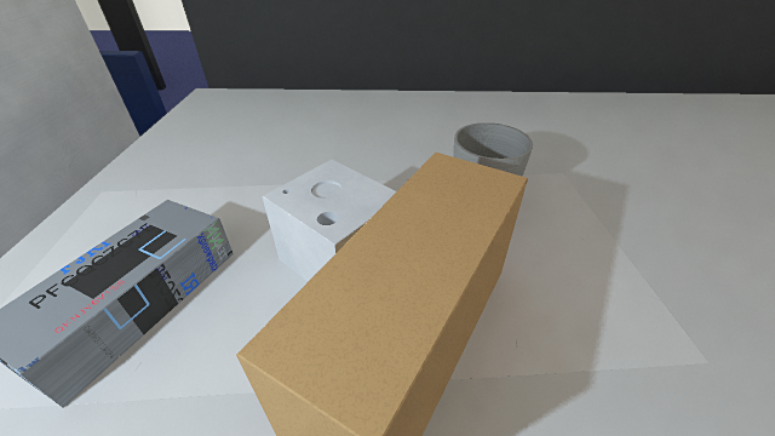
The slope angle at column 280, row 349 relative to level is 0°.
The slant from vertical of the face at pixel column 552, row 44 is 0°.
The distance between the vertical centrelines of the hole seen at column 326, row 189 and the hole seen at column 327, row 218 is 0.04 metres.
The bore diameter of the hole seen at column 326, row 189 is 0.03 metres.
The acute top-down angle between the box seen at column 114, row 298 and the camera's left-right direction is 64°.
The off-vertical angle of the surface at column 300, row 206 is 90°.
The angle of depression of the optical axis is 40°.
